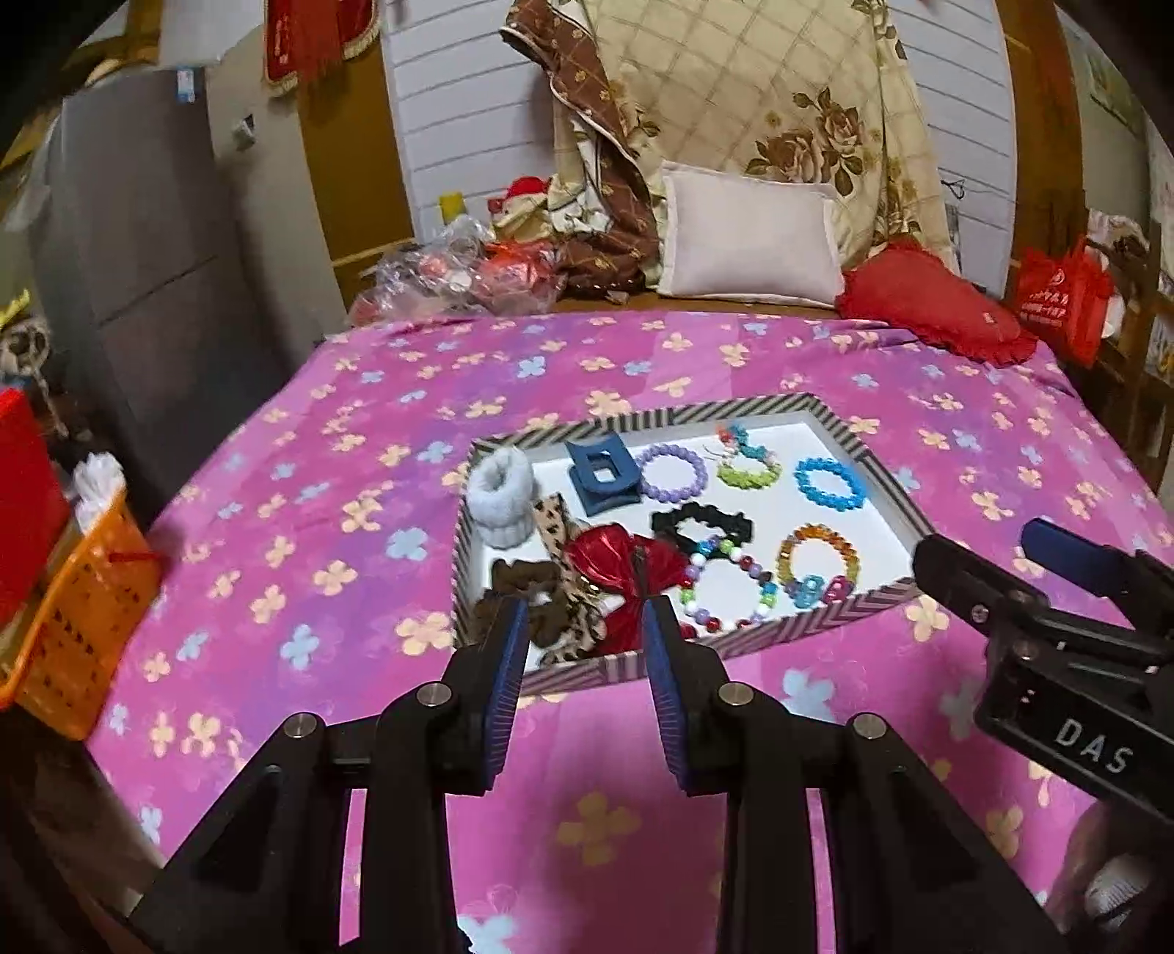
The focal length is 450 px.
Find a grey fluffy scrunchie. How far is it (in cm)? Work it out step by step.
Position in the image: (499, 494)
Edge pixels: (466, 498), (532, 498)
Span in the image = 532 − 466 = 66 px
Physical span ≈ 4.7 cm
Distance from the camera = focal length × physical span ÷ span in the image = 450 × 4.7 ÷ 66 = 32.0 cm
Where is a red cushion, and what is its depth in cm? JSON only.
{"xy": [902, 286], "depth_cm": 63.0}
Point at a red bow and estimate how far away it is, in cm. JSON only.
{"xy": [637, 568], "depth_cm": 27.6}
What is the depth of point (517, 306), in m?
0.819
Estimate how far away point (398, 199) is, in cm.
100.8
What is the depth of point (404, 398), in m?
0.555
